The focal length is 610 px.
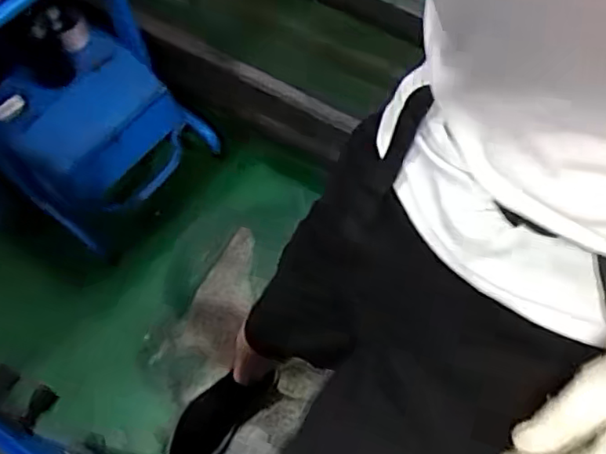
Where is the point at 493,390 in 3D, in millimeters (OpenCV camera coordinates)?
(143, 122, 442)

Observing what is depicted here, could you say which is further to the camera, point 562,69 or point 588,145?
point 588,145

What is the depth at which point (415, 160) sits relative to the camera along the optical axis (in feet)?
1.728

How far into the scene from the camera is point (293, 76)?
1.948m

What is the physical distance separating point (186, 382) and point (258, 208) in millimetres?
446

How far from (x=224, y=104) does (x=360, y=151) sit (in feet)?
3.453

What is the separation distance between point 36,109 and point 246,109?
491 mm

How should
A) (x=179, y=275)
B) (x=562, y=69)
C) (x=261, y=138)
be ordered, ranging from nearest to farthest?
(x=562, y=69)
(x=179, y=275)
(x=261, y=138)

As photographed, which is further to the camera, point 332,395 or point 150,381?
point 150,381

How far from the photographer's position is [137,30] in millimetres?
1384

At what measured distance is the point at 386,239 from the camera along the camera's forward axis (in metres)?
0.557

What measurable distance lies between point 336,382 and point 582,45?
0.366 metres

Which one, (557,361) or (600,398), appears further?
(557,361)

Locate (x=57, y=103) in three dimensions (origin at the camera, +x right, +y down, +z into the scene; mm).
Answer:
(-527, -265, 1373)

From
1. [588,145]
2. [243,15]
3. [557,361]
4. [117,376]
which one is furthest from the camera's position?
[243,15]

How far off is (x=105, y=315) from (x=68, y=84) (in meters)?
0.503

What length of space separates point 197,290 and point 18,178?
1.520ft

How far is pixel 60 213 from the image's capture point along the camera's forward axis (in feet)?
4.618

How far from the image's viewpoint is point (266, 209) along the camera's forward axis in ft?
4.972

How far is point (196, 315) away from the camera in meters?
1.401

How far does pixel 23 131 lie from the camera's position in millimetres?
1354

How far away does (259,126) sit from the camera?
62.99 inches

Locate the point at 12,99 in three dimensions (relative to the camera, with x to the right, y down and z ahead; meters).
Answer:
(-0.609, -0.269, 1.348)
